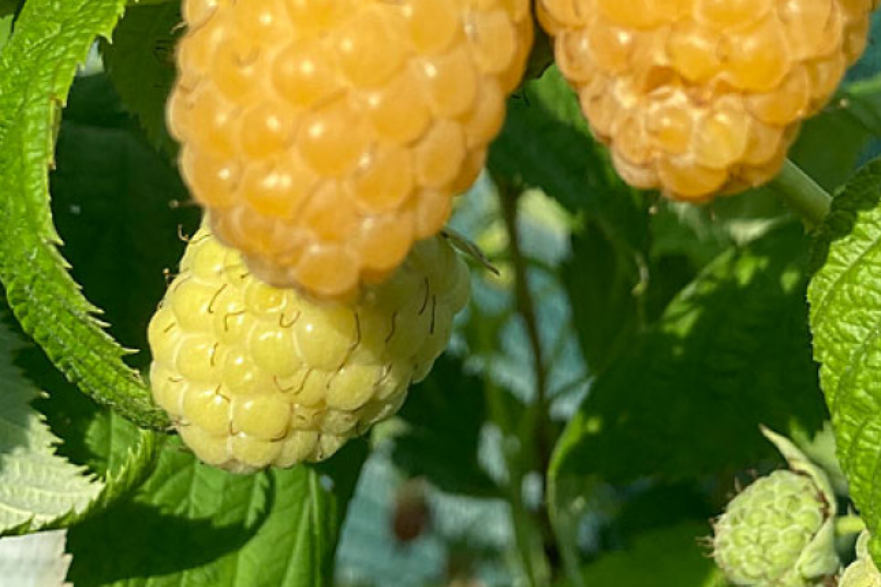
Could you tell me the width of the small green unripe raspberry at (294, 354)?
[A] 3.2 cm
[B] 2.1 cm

B

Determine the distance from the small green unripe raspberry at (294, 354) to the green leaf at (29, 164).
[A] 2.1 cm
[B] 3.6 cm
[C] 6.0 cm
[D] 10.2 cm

A

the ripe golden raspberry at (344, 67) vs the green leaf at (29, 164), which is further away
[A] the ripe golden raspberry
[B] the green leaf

B

